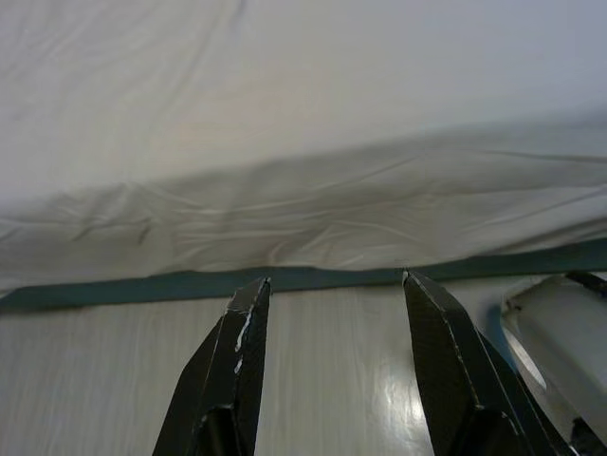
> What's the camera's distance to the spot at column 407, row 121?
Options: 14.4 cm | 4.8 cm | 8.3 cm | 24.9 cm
24.9 cm
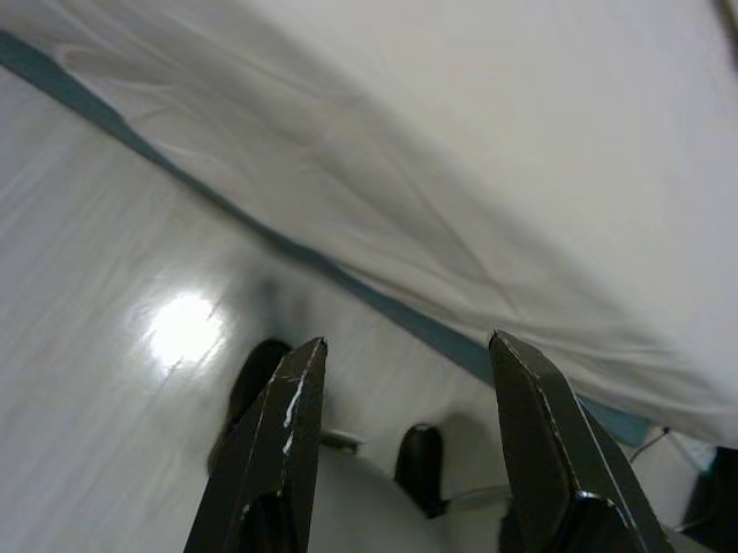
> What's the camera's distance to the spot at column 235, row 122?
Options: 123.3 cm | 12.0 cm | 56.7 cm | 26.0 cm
26.0 cm
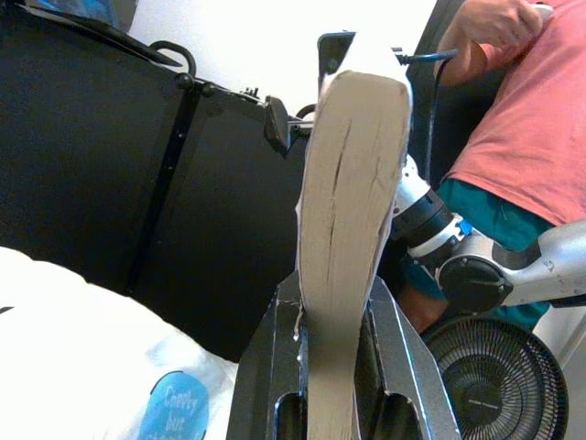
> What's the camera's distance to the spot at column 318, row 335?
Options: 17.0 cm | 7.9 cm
7.9 cm
